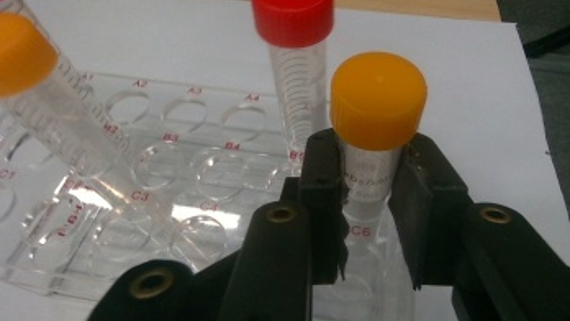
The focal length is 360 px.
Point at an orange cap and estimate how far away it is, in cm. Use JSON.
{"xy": [20, 53], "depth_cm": 8.3}
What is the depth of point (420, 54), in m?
0.26
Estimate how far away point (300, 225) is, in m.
0.07
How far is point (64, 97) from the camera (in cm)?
9.8
